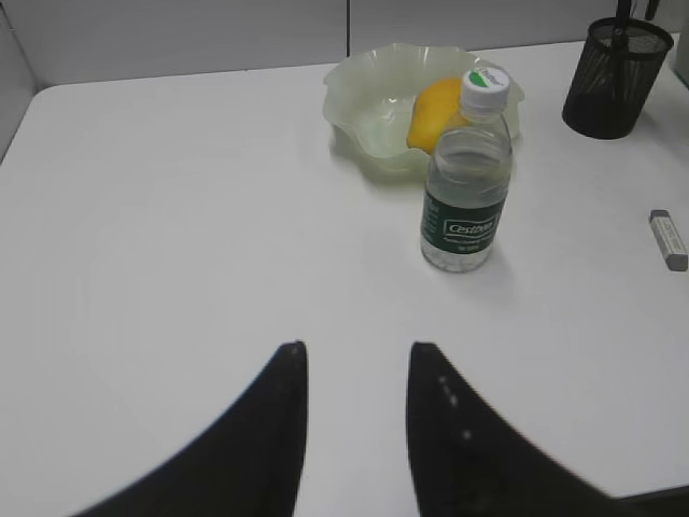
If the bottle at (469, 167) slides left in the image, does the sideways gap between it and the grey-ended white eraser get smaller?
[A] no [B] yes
[A]
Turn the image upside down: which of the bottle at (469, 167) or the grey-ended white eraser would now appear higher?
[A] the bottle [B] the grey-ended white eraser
[B]
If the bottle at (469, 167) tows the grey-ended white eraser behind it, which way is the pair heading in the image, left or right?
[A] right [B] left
[B]
